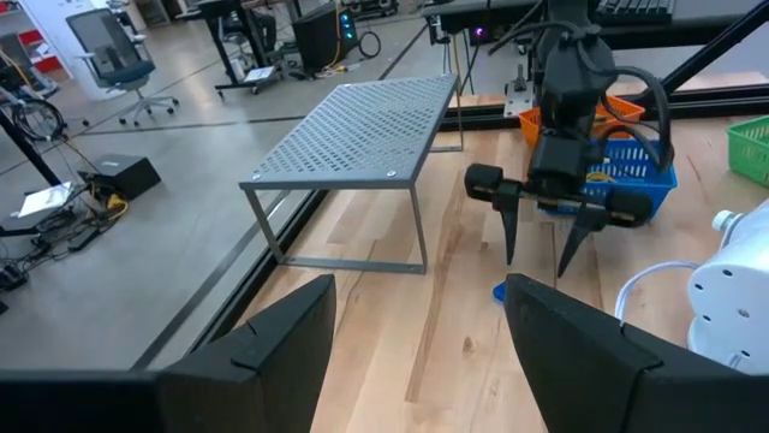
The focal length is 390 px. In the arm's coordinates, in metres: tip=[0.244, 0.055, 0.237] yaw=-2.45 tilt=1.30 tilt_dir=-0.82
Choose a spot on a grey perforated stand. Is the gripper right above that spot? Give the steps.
Grey perforated stand: at (356, 148)
Going straight down, the gripper lands: below the image
Offset right in the image ≈ -0.075 m
Offset up in the image ≈ 0.355 m
Image right, in the arm's axes = (cos(yaw), sin(yaw)) = (cos(-2.45), sin(-2.45)) = (-0.770, -0.638)
Image up, in the arm's axes = (-sin(yaw), cos(yaw)) = (0.638, -0.770)
Move = offset right × image right + offset up × image up = -0.075 × (-0.770, -0.638) + 0.355 × (0.638, -0.770) = (0.284, -0.225) m
New position = tip + move = (0.244, 0.055) + (0.284, -0.225) = (0.528, -0.170) m
Length of the move = √(0.284² + (-0.225)²) = 0.362 m
Lined up (within 0.02 m)? 0.362 ≥ 0.02, so no
